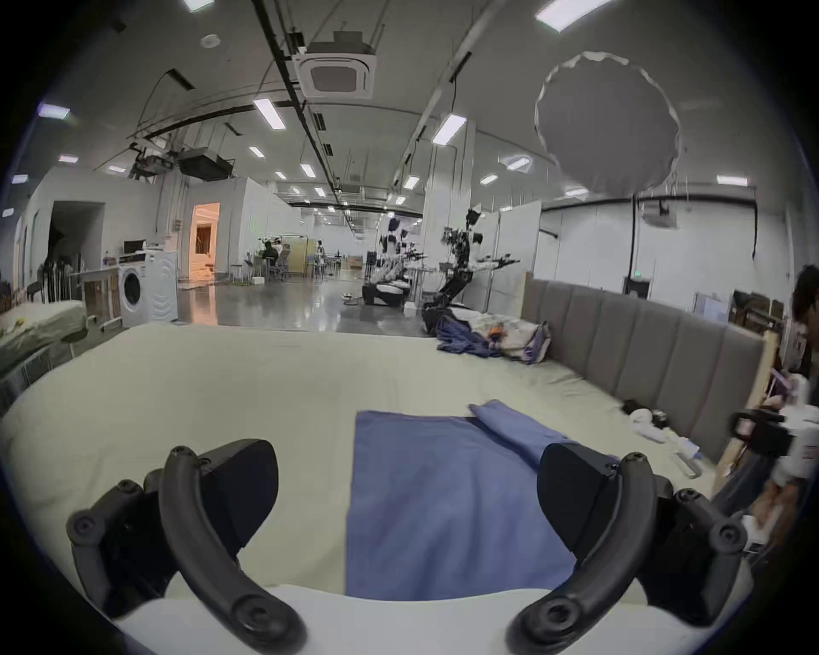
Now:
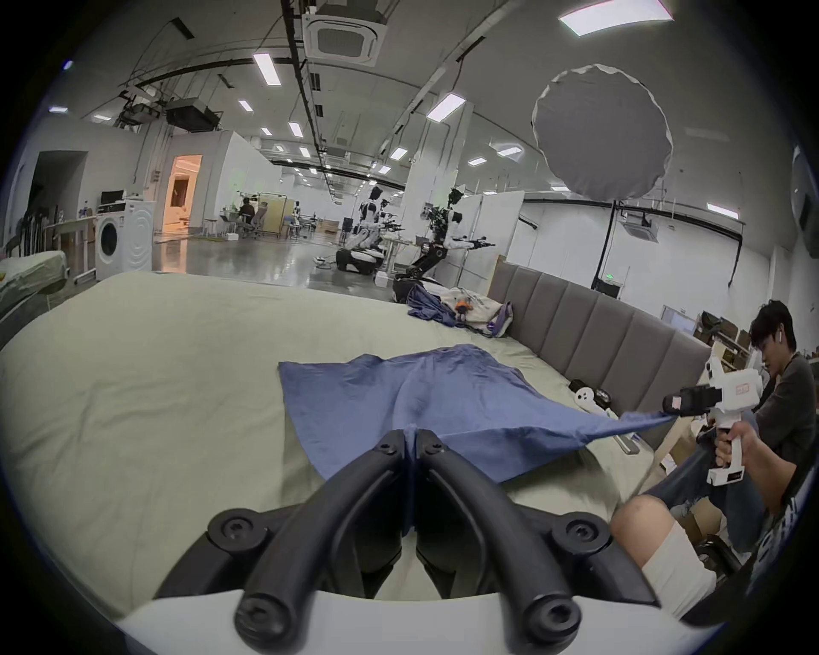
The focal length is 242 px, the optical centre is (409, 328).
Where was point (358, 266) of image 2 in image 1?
[385, 299]
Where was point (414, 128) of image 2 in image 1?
[423, 155]
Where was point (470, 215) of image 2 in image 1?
[490, 234]
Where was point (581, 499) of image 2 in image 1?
hidden
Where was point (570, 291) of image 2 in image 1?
[608, 302]
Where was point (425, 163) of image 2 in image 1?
[439, 188]
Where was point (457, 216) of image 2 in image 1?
[477, 237]
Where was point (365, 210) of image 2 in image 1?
[386, 242]
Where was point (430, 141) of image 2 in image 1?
[439, 165]
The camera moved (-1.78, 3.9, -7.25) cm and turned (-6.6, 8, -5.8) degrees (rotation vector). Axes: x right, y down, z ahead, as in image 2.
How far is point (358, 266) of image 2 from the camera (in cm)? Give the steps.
Same point in image 1: (385, 299)
Lens distortion: small
Corrected for the turn = (385, 299) rotated by (6.6, -8, 5.8) degrees = (354, 265)
Shift in x = 354 - 358 = -4 px, too small to triangulate
Estimated depth ≈ 408.1 cm
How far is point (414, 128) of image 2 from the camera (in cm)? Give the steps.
Same point in image 1: (423, 155)
Lens distortion: too large to triangulate
Estimated depth ≈ 532.3 cm
